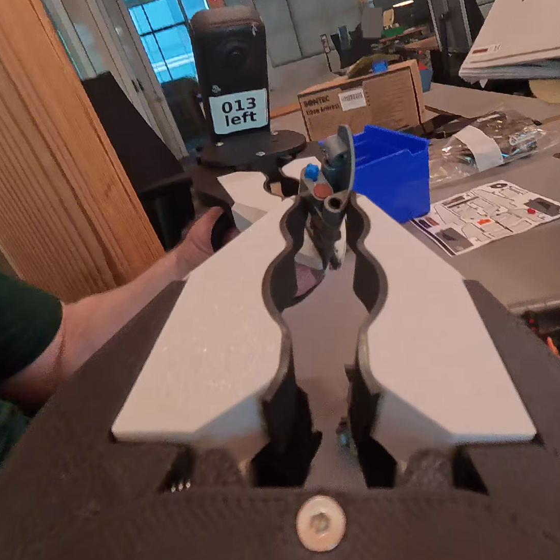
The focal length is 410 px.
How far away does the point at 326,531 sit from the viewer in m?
0.06

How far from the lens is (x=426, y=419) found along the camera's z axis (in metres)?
0.07

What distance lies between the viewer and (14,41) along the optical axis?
1.913ft

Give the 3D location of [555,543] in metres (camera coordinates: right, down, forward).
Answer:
(0.032, 0.030, 0.048)

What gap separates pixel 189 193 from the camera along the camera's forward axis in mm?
1198

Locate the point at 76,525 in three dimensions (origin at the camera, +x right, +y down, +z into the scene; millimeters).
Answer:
(-25, 30, 59)

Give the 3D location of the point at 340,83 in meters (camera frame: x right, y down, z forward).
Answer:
(0.146, -0.469, 0.924)

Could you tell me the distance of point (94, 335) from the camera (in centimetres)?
43.7

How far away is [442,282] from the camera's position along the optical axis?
9.0 cm

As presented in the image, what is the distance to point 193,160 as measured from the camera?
4836mm

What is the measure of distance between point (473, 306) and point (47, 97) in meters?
0.72

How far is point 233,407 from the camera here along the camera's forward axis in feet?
0.23

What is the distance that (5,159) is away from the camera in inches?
25.29
